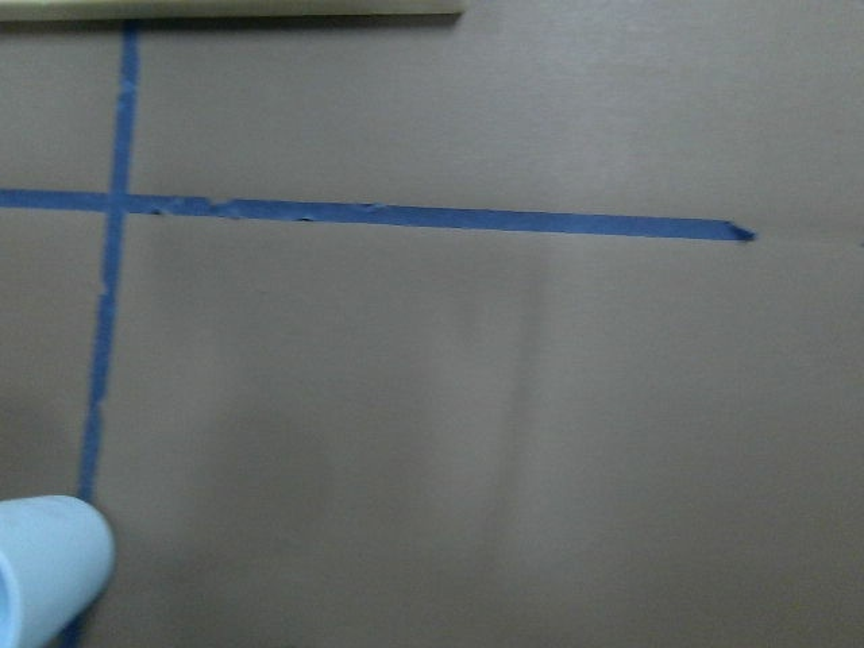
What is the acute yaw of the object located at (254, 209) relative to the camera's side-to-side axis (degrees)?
3
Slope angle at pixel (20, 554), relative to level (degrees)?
81
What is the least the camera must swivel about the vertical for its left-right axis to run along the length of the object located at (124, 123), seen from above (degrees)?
86
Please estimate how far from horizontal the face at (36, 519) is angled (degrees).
81
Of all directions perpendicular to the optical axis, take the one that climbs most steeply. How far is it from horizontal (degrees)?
3
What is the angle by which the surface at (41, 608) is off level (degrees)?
82
